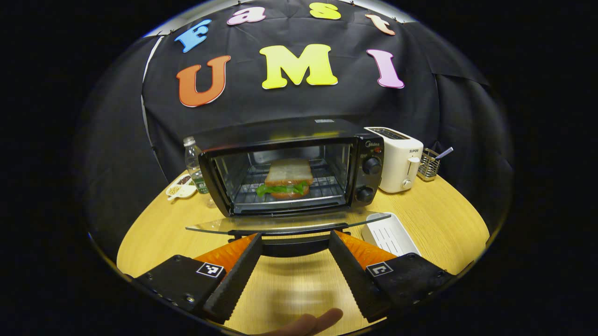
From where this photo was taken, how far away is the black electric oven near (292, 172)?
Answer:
Roughly 31.5 cm from the viewpoint.
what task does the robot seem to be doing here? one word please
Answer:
cooking
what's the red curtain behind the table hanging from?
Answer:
the curtain behind the table is black, not red, and i can't clearly see what it's hanging from.
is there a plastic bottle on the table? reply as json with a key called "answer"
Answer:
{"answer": "yes"}
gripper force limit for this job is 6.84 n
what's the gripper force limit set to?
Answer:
the gripper force limit is 6.84 n.
